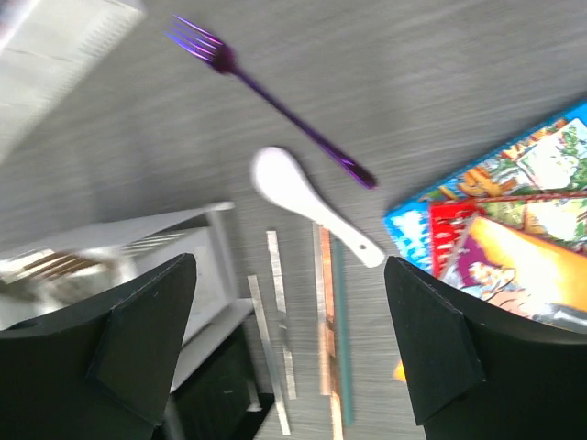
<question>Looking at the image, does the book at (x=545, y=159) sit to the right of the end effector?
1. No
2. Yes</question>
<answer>2</answer>
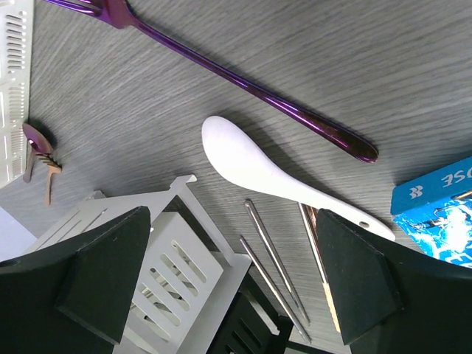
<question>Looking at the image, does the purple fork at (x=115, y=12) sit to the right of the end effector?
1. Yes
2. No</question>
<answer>2</answer>
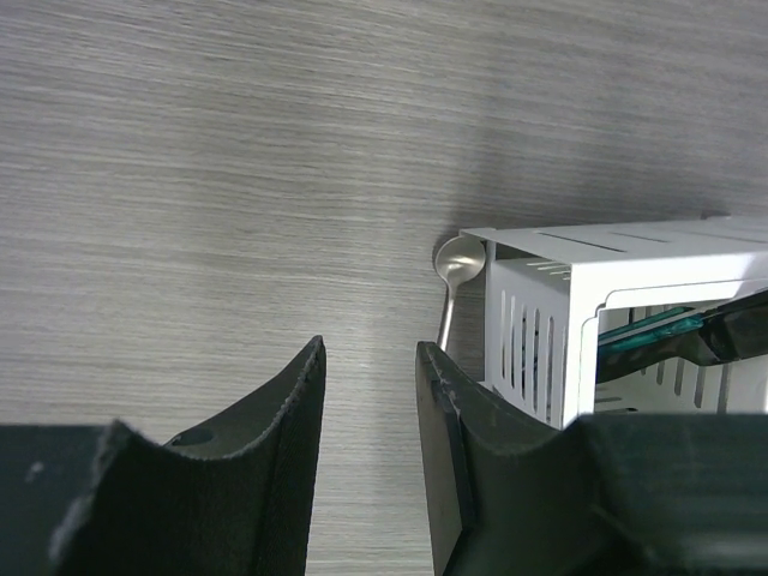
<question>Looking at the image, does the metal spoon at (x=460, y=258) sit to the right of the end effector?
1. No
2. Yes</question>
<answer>2</answer>
